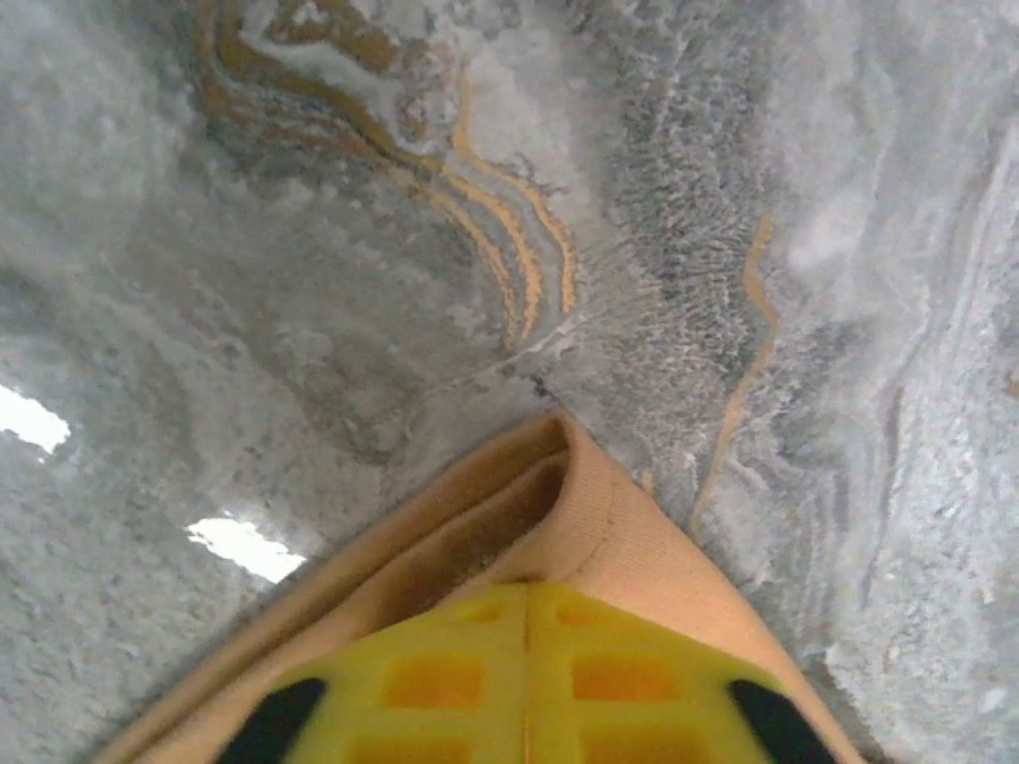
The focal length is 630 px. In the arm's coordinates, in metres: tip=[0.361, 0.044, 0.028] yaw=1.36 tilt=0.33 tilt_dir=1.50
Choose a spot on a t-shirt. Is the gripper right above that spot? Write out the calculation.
T-shirt: at (621, 526)
Going straight down, the gripper lands at: (499, 560)
Error right in the picture ≈ 0.016 m
Error up in the picture ≈ 0.013 m
Picture right, in the arm's axes = (cos(yaw), sin(yaw)) = (cos(1.36), sin(1.36)) = (0.209, 0.978)
Picture up, in the arm's axes = (-sin(yaw), cos(yaw)) = (-0.978, 0.209)
Move = error right · picture right + error up · picture up = 0.016 · (0.209, 0.978) + 0.013 · (-0.978, 0.209) = (-0.009, 0.018) m
Target = tip + move = (0.361, 0.044) + (-0.009, 0.018) = (0.352, 0.062) m
Distance to move = √((-0.009)² + 0.018²) = 0.02012 m
Lined up (within 0.02 m)? 0.02012 ≥ 0.02, so no
